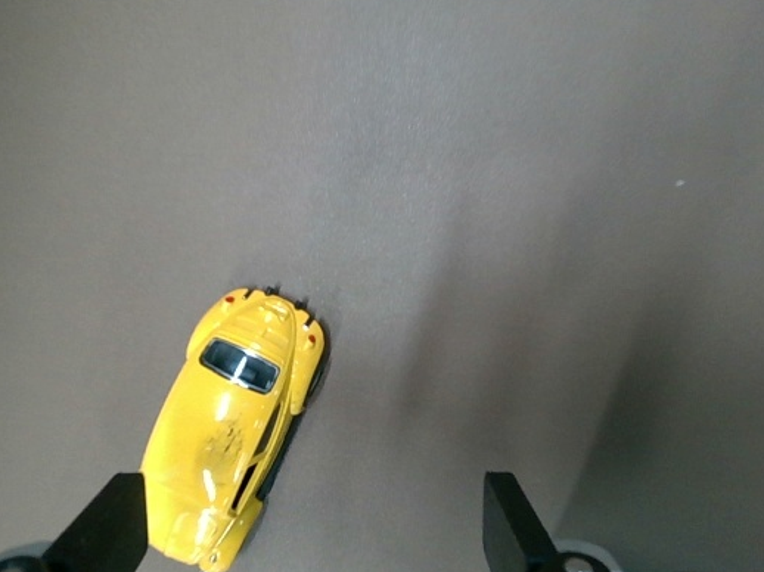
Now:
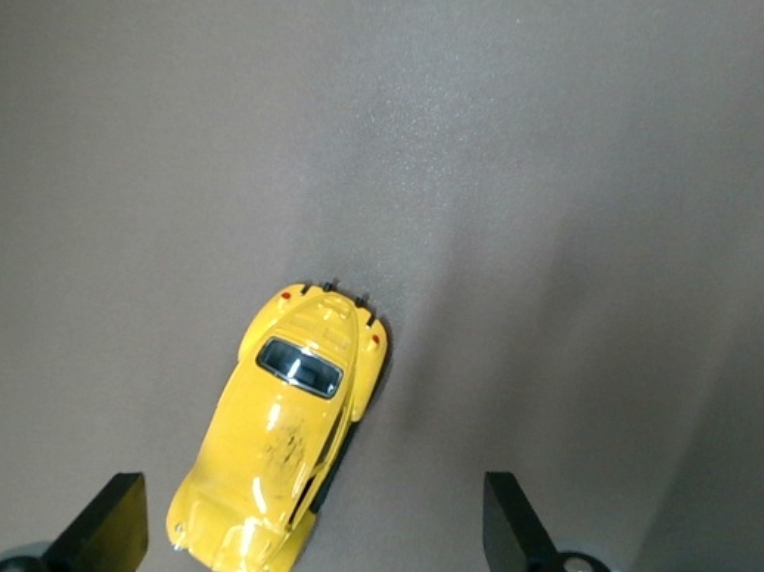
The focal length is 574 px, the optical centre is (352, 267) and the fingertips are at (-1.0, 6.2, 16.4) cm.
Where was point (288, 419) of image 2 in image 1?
[229, 413]
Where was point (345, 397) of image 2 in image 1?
[282, 392]
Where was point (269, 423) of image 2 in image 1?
[215, 417]
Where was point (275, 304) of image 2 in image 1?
[219, 307]
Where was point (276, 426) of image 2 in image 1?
[220, 420]
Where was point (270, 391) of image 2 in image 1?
[213, 388]
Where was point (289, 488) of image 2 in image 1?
[230, 476]
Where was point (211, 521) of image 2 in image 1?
[161, 509]
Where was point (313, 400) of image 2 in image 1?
[251, 395]
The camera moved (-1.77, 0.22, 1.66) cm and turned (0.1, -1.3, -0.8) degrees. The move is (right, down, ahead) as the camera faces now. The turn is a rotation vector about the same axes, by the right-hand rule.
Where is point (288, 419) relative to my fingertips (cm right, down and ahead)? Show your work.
In image 1: (229, 413)
Lens distortion: small
With the camera's turn undone = (229, 413) rotated by (-0.1, 1.3, 0.8) degrees = (240, 412)
Shift in x = 240 − 288 = -48 px
Pixels from centre = 240 − 352 = -112 px
Depth = (focal length × move right − pixels from centre × move ahead) / shift = (574 × (-1.77) − (-112) × 1.66) / (-48) = (-1015.98 − (-185.92)) / (-48) = -830.06 / (-48) = 17.3 cm
Right of the camera = (x − centre x) × depth / focal length = (288 − 352) × 17.3 / 574 = -1.9 cm
Down from the camera = (y − centre y) × depth / focal length = (419 − 267) × 17.3 / 574 = 4.6 cm
Offset = (right, down, depth) − fingertips = (-1.9, 4.6, 17.3) − (-1.0, 6.2, 16.4) = (-0.9, -1.6, 0.9) cm
Between the fingers? maybe
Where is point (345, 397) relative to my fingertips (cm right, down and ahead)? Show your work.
In image 1: (282, 392)
Lens distortion: small
With the camera's turn undone = (282, 392) rotated by (-0.1, 1.3, 0.8) degrees = (293, 392)
Shift in x = 293 − 345 = -52 px
Pixels from centre = 293 − 352 = -59 px
Depth = (focal length × move right − pixels from centre × move ahead) / shift = (574 × (-1.77) − (-59) × 1.66) / (-52) = (-1015.98 − (-97.94)) / (-52) = -918.04 / (-52) = 17.7 cm
Right of the camera = (x − centre x) × depth / focal length = (345 − 352) × 17.7 / 574 = -0.2 cm
Down from the camera = (y − centre y) × depth / focal length = (397 − 267) × 17.7 / 574 = 4.0 cm
Offset = (right, down, depth) − fingertips = (-0.2, 4.0, 17.7) − (-1.0, 6.2, 16.4) = (0.8, -2.2, 1.3) cm
Between the fingers? no
